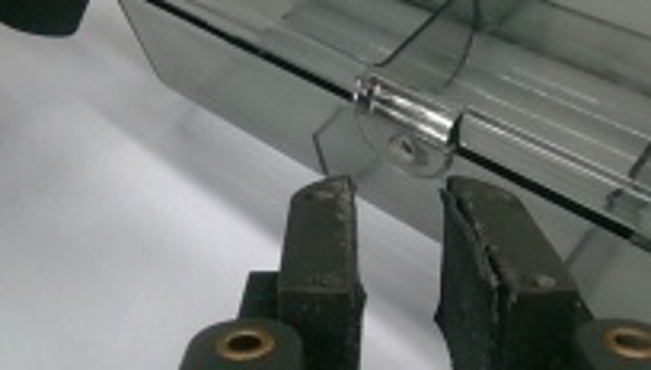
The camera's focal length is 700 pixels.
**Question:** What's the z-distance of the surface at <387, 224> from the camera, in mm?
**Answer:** 159 mm

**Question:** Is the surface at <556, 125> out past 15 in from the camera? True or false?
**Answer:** False

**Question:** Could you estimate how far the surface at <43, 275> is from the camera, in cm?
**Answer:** 17.3 cm

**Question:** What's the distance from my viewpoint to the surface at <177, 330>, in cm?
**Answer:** 15.5 cm

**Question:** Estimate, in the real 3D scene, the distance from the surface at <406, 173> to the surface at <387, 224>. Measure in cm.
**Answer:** 3.1 cm

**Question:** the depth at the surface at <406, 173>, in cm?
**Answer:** 13.0 cm

